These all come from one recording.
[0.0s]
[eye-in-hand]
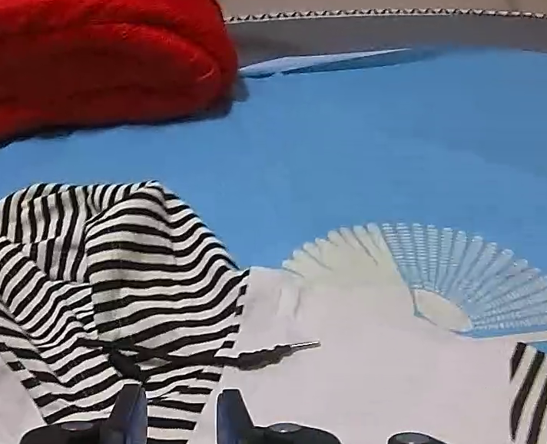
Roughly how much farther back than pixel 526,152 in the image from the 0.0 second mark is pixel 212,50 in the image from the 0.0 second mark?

I'd say 0.114 meters.

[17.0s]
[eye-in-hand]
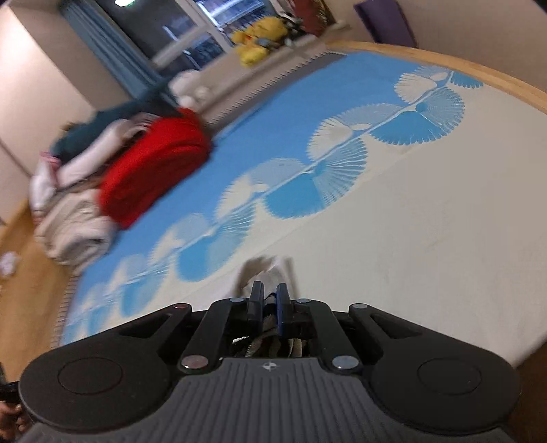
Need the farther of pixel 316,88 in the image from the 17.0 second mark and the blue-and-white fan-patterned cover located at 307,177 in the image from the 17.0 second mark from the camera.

pixel 316,88 in the image from the 17.0 second mark

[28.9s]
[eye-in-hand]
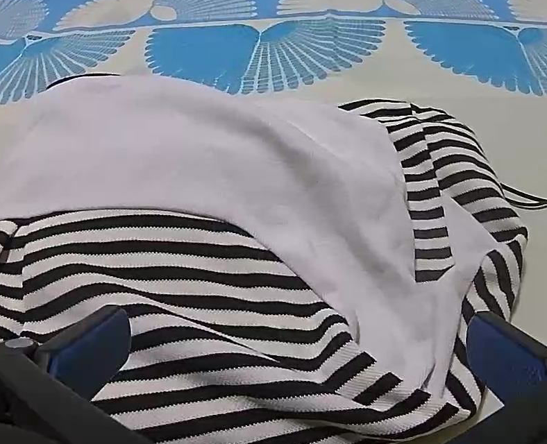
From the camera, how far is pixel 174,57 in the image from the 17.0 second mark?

I'd estimate 1.807 meters.

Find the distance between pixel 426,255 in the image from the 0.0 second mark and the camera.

Close to 0.532 meters.

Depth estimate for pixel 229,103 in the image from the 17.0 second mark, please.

I'd say 1.380 meters.

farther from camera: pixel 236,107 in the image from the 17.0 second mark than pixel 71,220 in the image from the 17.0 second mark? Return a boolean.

True

